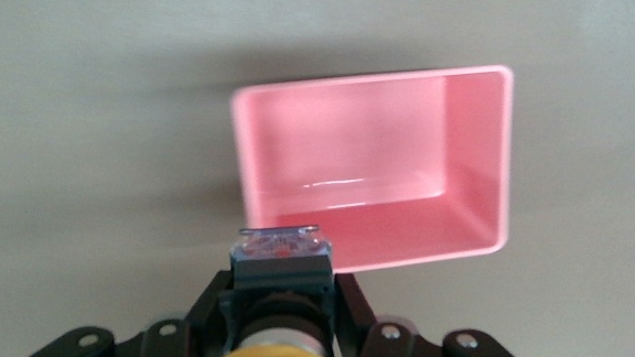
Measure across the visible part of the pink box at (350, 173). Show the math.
Real size ≈ 16.2 cm
Opposite edges: (242, 184), (509, 159)
Apparent size = √((509 − 242)² + (184 − 159)²) = 268 px
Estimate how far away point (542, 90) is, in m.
0.306
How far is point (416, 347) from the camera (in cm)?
11.3
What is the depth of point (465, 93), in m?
0.272
